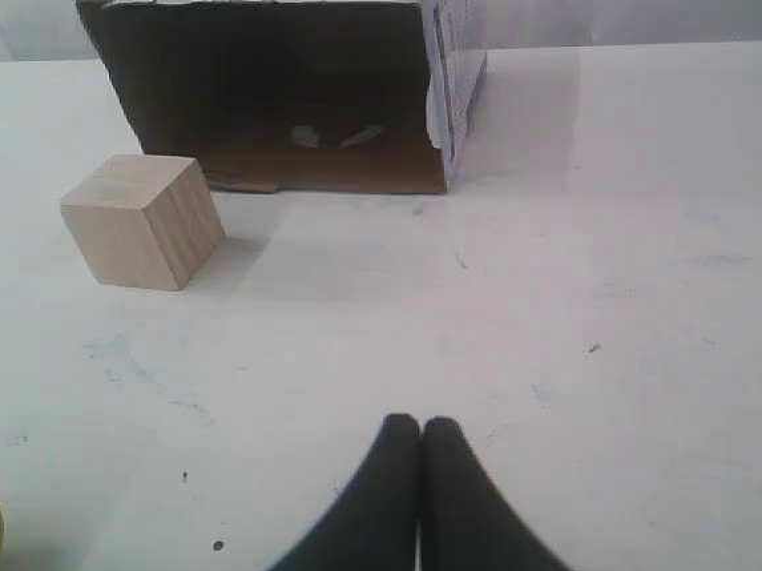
Right now, the cube @ (144,222) is 314 millimeters from the gripper tips.
